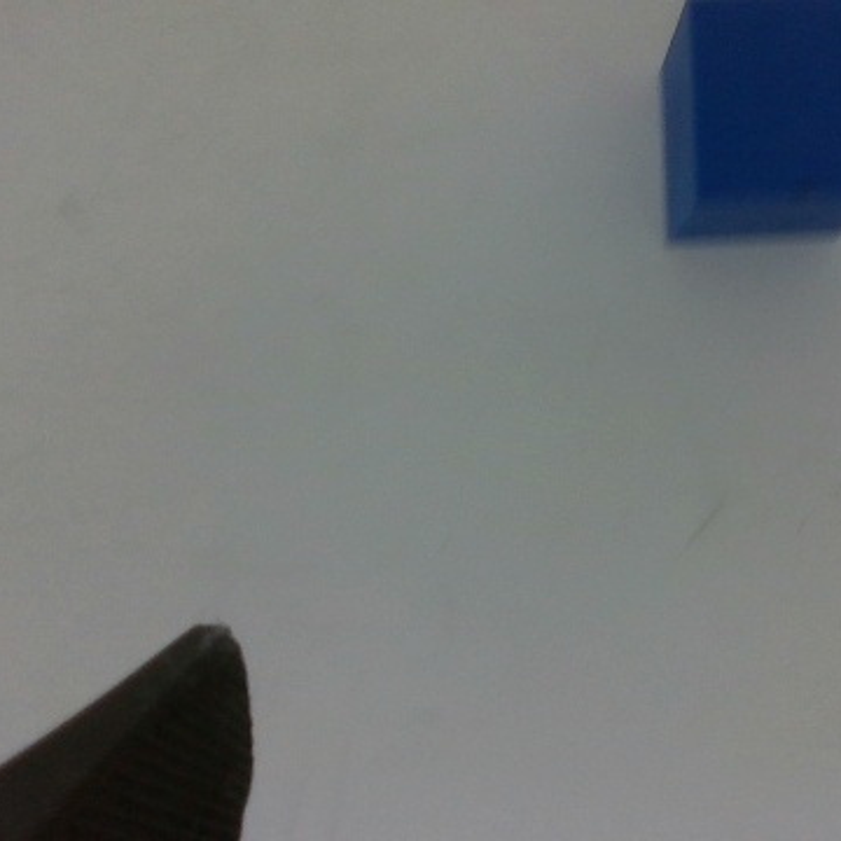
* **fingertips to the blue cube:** 19.0 centimetres
